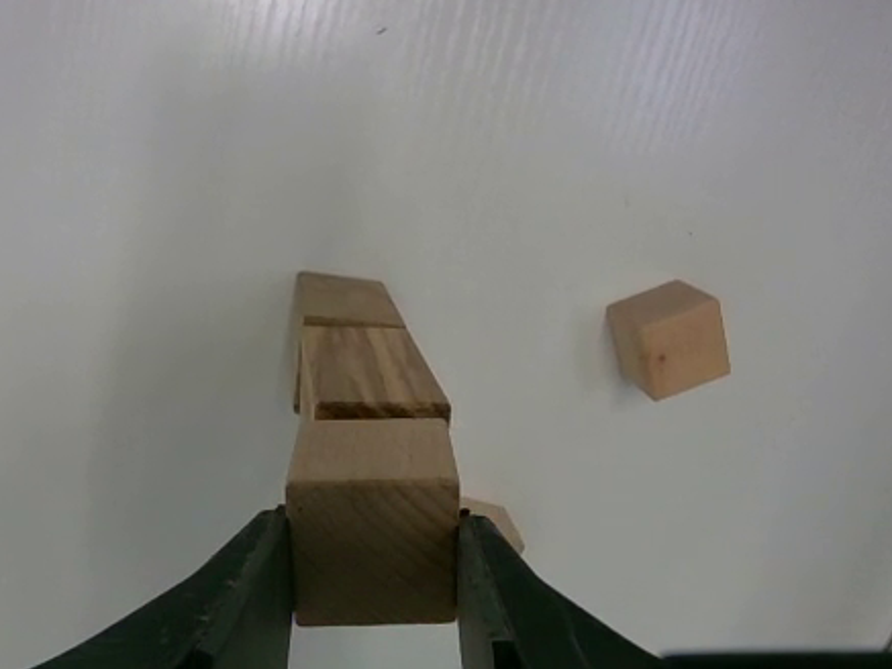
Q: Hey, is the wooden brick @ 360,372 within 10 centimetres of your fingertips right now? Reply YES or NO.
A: YES
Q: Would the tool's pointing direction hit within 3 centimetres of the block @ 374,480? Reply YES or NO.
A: YES
